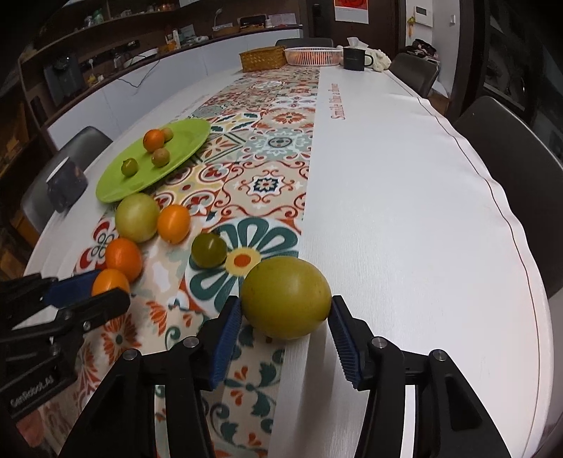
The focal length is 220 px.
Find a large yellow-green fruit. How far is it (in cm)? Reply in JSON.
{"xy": [284, 293], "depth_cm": 10.1}
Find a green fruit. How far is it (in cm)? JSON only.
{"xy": [137, 212], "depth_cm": 16.2}
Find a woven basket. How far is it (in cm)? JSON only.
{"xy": [270, 57], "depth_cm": 61.9}
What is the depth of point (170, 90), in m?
1.097
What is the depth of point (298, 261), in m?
0.112
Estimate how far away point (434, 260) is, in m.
0.150
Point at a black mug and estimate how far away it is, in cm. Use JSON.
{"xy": [350, 62], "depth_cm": 56.8}
